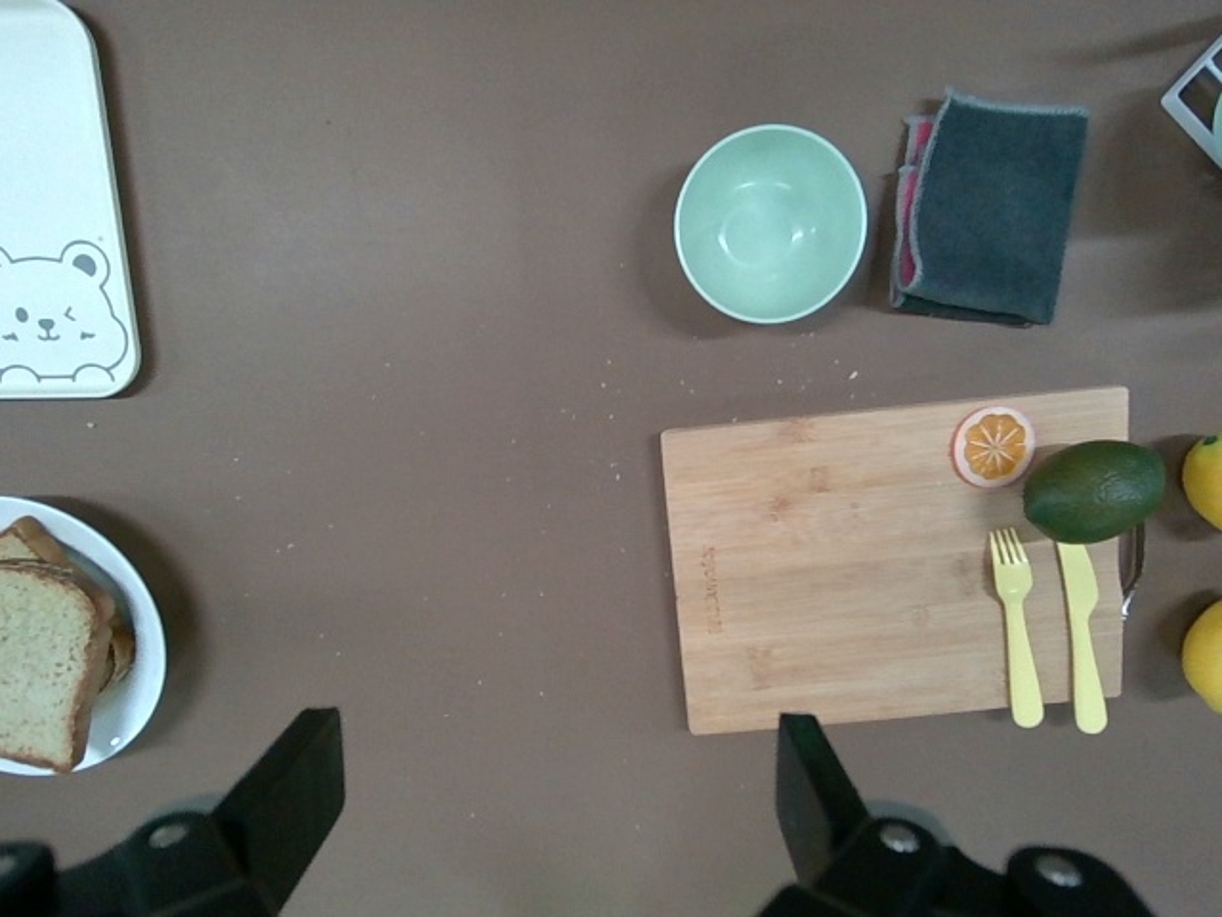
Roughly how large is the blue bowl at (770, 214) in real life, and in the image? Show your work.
Real size ~ 12.0 cm
Edges: (770, 125), (770, 321)
Size in pixels = 321 - 125 = 196 px
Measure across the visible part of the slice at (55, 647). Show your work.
Real size ~ 14.4 cm
Edges: (55, 570), (55, 768)
Size in pixels = 768 - 570 = 198 px
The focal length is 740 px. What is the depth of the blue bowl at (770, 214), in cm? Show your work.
Distance = focal length * real size / size in pixels = 740 * 12.0 / 196 = 45.3 cm
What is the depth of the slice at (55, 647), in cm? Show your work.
Distance = focal length * real size / size in pixels = 740 * 14.4 / 198 = 53.8 cm
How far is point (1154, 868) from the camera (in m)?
0.59
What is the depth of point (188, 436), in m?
0.56
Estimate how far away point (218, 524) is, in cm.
56.8
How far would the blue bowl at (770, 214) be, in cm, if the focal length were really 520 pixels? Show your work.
Distance = focal length * real size / size in pixels = 520 * 12.0 / 196 = 31.8 cm
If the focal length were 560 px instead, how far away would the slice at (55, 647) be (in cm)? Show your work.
Distance = focal length * real size / size in pixels = 560 * 14.4 / 198 = 40.7 cm
